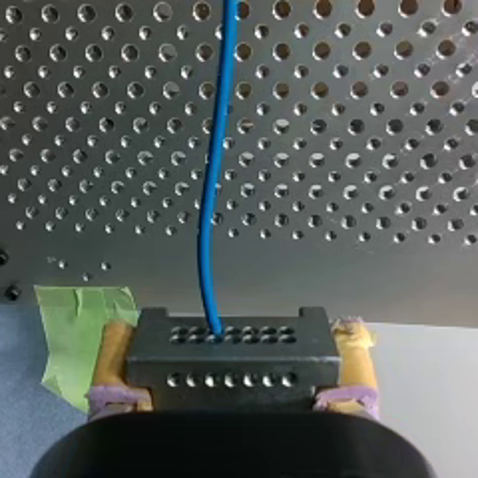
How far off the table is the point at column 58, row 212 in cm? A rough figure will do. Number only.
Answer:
0
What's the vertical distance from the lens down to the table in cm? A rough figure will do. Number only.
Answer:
31
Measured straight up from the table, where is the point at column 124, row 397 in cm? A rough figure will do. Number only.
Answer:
23
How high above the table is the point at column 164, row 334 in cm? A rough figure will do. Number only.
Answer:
22
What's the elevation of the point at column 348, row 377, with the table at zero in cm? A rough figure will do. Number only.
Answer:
22
